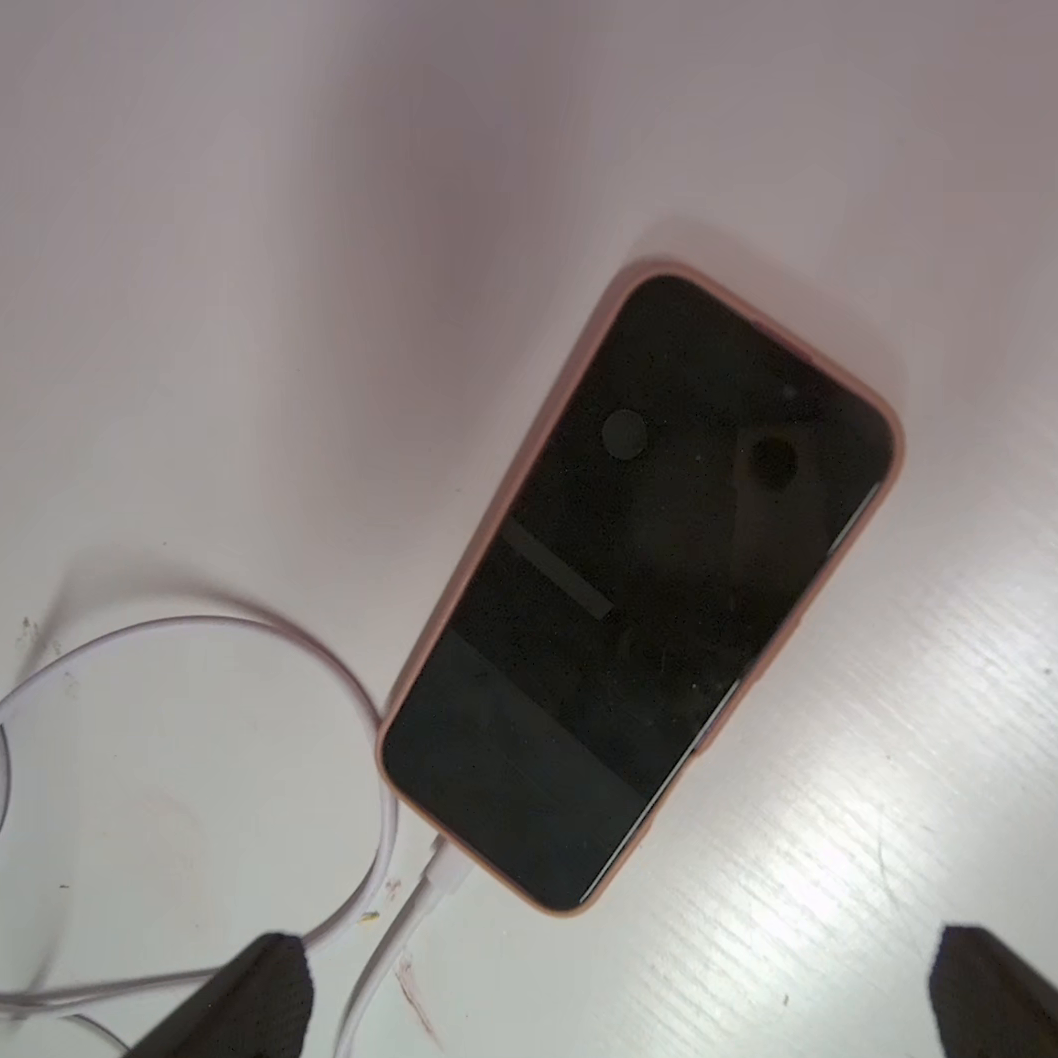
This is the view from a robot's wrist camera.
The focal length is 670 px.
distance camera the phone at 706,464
16cm.
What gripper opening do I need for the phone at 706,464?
8cm.
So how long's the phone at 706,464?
15cm.
